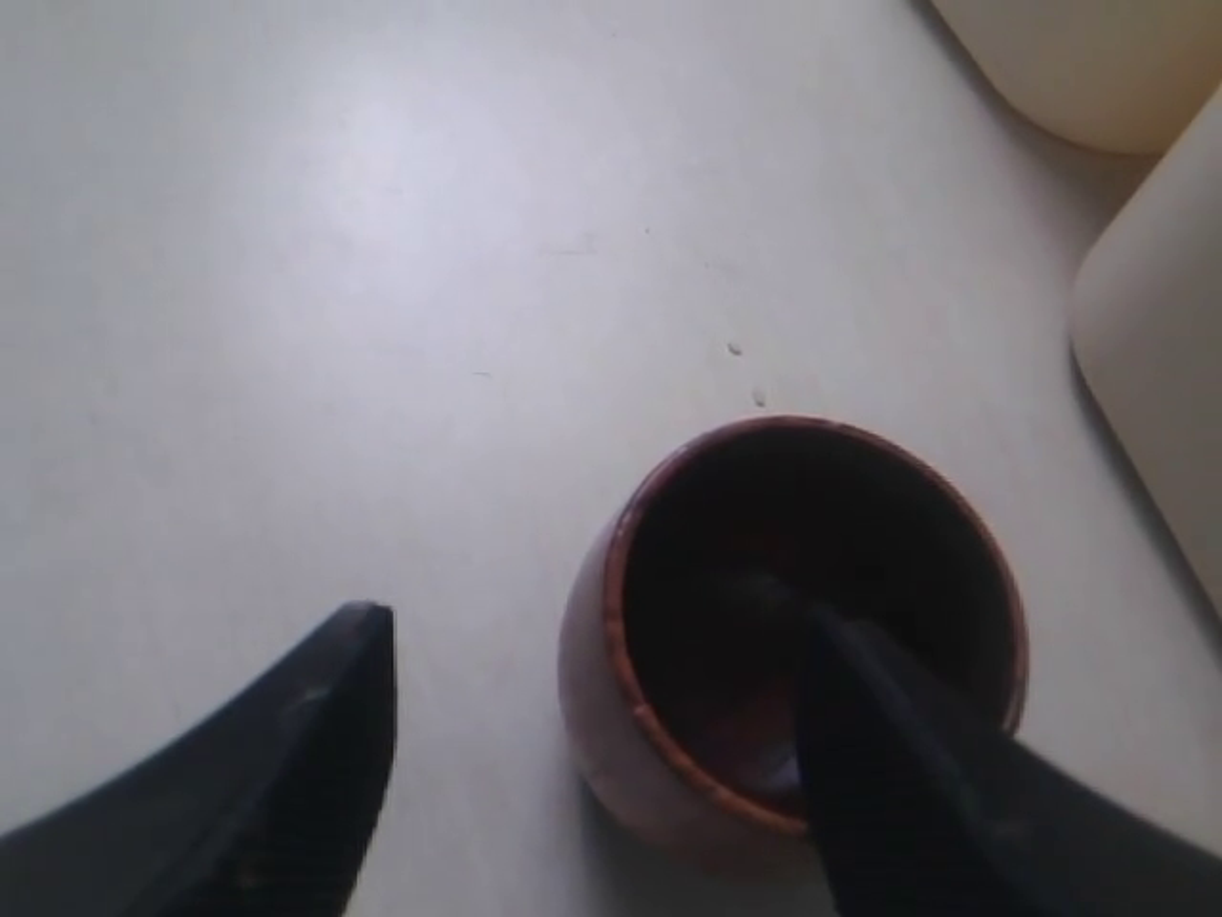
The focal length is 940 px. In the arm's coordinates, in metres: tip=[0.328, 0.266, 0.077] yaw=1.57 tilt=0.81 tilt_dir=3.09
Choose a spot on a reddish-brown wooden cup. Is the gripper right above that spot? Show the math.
Reddish-brown wooden cup: pixel (659, 757)
Where the gripper would land: (591, 703)
Error right in the picture ≈ 0.009 m
Error up in the picture ≈ -0.008 m
Picture right, in the arm's axes = (cos(yaw), sin(yaw)) = (cos(1.57), sin(1.57)) = (0.001, 1.000)
Picture up, in the arm's axes = (-sin(yaw), cos(yaw)) = (-1.000, 0.001)
Move = error right × picture right + error up × picture up = 0.009 × (0.001, 1.000) + (-0.008) × (-1.000, 0.001) = (0.008, 0.009) m
Goal = tip + move = (0.328, 0.266) + (0.008, 0.009) = (0.336, 0.275) m
Length of the move = √(0.008² + 0.009²) = 0.012 m
Lined up (within 0.02 m)? 0.012 < 0.02, so yes
